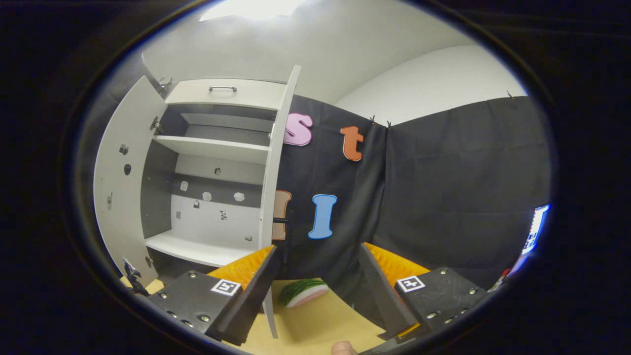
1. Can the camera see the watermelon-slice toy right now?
Yep
